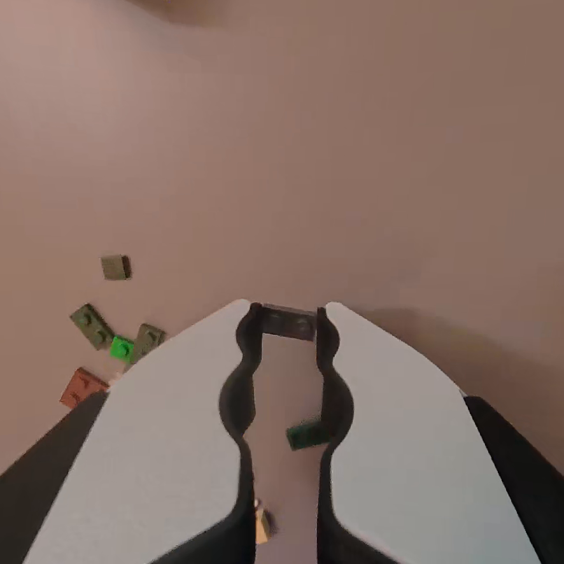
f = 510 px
Would you say the table at column 542, row 131 lies more than 7 centimetres from where the camera is? (yes/no)
Yes
Taking 3 centimetres as the threshold, is pixel column 37, row 490 beyond it from the camera? (yes/no)
Yes
Depth-wise, pixel column 36, row 231 or pixel column 221, row 386: which comes first?
Pixel column 221, row 386
What's the range from the camera to pixel column 392, row 183? Measure in cm.
16.9 centimetres
Where along the depth axis is pixel column 244, row 185, counting from the camera? Measure in cm.
17.4 centimetres
What's the camera depth reading for pixel column 245, row 514? Measure in cm.
6.9 centimetres
Tell me the distance from the viewpoint to pixel column 473, row 48. Measure in cm.
15.9 centimetres
Tell me the distance between pixel column 473, row 48 and the table at column 542, row 131. Measure in cm.
3.2 centimetres
